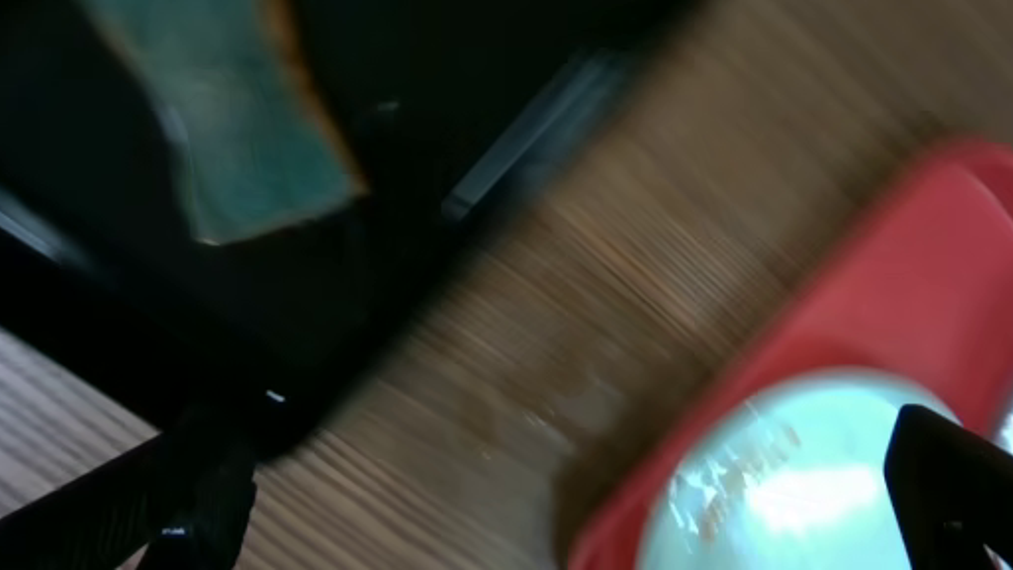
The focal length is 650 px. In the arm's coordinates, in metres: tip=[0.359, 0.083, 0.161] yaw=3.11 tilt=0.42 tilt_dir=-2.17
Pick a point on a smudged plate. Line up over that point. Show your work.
Smudged plate: pixel (776, 497)
Where the gripper would land: (469, 256)
Offset right in the picture ≈ 0.143 m
Offset up in the picture ≈ -0.121 m
Picture right, in the arm's axes = (cos(yaw), sin(yaw)) = (cos(3.11), sin(3.11)) = (-1.000, 0.032)
Picture up, in the arm's axes = (-sin(yaw), cos(yaw)) = (-0.032, -1.000)
Move = offset right · picture right + offset up · picture up = 0.143 · (-1.000, 0.032) + (-0.121) · (-0.032, -1.000) = (-0.139, 0.126) m
Target = tip + move = (0.359, 0.083) + (-0.139, 0.126) = (0.220, 0.209) m
Distance to move = √((-0.139)² + 0.126²) = 0.188 m
Lined up to begin with (within 0.02 m)? 0.188 ≥ 0.02, so no
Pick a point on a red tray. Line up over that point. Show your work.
Red tray: pixel (960, 280)
Where the gripper would land: (469, 256)
Offset right in the picture ≈ 0.238 m
Offset up in the picture ≈ -0.020 m
Picture right, in the arm's axes = (cos(yaw), sin(yaw)) = (cos(3.11), sin(3.11)) = (-1.000, 0.032)
Picture up, in the arm's axes = (-sin(yaw), cos(yaw)) = (-0.032, -1.000)
Move = offset right · picture right + offset up · picture up = 0.238 · (-1.000, 0.032) + (-0.020) · (-0.032, -1.000) = (-0.237, 0.028) m
Target = tip + move = (0.359, 0.083) + (-0.237, 0.028) = (0.122, 0.111) m
Distance to move = √((-0.237)² + 0.028²) = 0.239 m
Lined up to begin with (within 0.02 m)? 0.239 ≥ 0.02, so no
